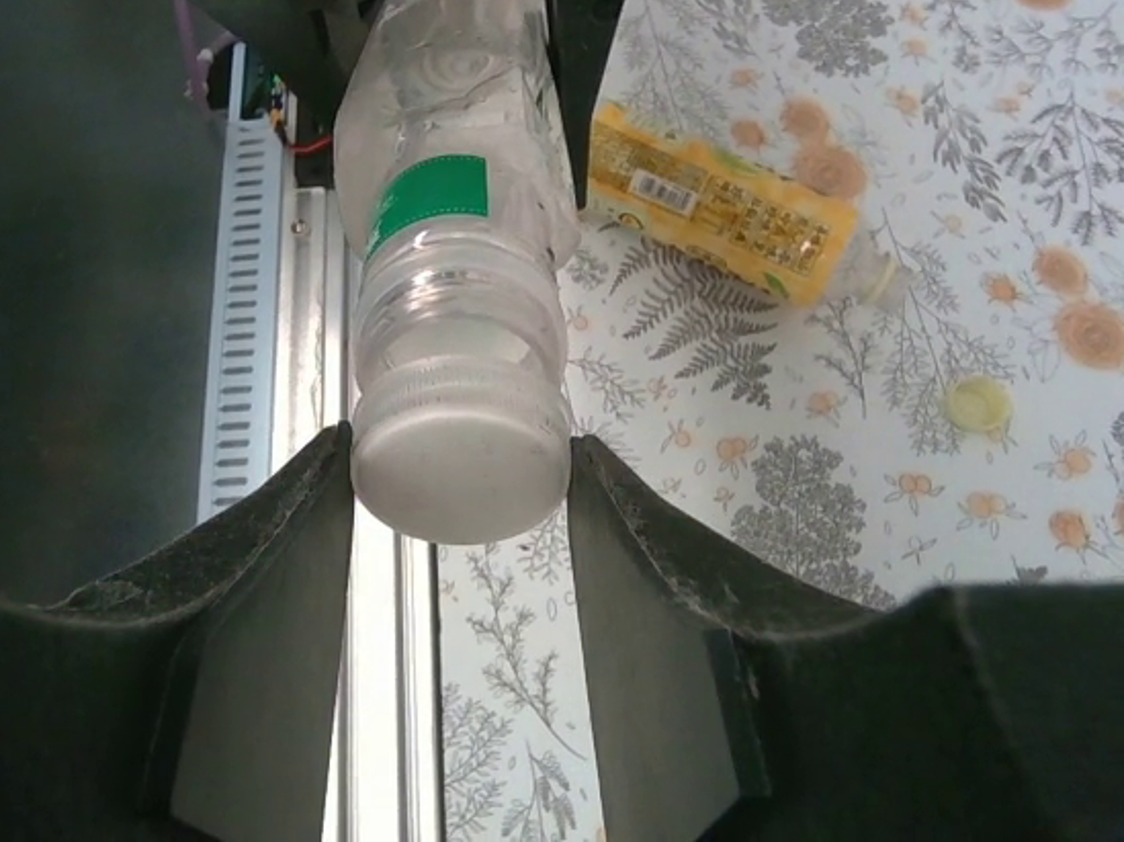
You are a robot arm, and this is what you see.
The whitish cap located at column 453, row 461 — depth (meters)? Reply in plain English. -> The whitish cap located at column 453, row 461 appears at a camera distance of 0.140 meters.
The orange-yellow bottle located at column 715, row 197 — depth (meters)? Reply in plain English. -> The orange-yellow bottle located at column 715, row 197 appears at a camera distance of 0.435 meters.
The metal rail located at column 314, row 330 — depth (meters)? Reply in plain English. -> The metal rail located at column 314, row 330 appears at a camera distance of 0.486 meters.
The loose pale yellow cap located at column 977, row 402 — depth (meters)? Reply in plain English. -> The loose pale yellow cap located at column 977, row 402 appears at a camera distance of 0.443 meters.
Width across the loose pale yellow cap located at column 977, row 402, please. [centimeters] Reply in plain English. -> The real width of the loose pale yellow cap located at column 977, row 402 is roughly 3.6 centimeters.
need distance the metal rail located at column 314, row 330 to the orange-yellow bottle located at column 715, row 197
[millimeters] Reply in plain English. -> Straight-line distance, the metal rail located at column 314, row 330 to the orange-yellow bottle located at column 715, row 197: 243 millimeters.
